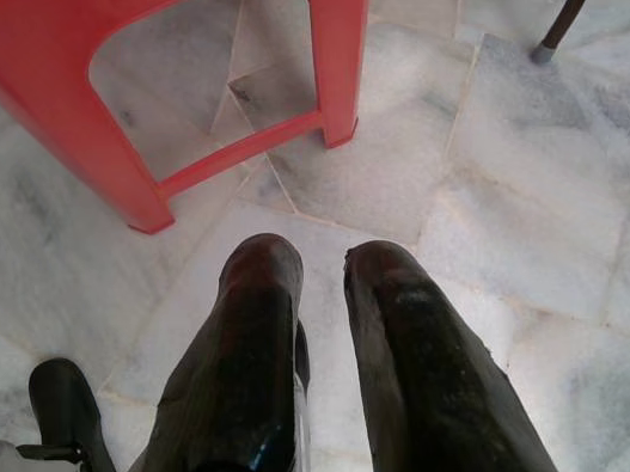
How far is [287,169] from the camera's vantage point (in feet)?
2.178

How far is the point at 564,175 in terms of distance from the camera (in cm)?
69.7

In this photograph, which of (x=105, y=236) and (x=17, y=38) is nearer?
(x=17, y=38)

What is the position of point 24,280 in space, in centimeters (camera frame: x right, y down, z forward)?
(-38.5, 5.9, 62.6)

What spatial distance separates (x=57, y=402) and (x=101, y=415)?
0.060 meters

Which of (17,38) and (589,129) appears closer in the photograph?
(17,38)

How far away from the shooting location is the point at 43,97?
305 millimetres

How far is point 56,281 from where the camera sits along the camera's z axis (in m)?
0.628

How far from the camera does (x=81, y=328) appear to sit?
0.624m

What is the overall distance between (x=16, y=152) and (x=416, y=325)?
2.386ft

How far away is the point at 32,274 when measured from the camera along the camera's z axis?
627 mm

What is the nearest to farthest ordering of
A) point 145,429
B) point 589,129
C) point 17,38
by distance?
point 17,38 < point 145,429 < point 589,129

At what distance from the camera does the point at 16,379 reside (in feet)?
2.012

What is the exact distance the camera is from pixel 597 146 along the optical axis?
2.316ft

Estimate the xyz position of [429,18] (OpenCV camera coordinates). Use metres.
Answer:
(0.167, -0.318, 0.704)

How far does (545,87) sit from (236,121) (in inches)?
17.78

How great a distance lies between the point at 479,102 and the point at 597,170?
0.195 metres

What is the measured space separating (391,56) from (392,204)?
0.217m

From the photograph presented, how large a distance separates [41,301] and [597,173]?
31.07 inches

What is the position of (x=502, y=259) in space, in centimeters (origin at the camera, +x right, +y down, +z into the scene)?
(25.8, 3.3, 67.6)

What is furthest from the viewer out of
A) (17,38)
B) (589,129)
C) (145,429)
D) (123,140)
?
(589,129)

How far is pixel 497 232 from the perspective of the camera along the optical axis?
2.227 feet
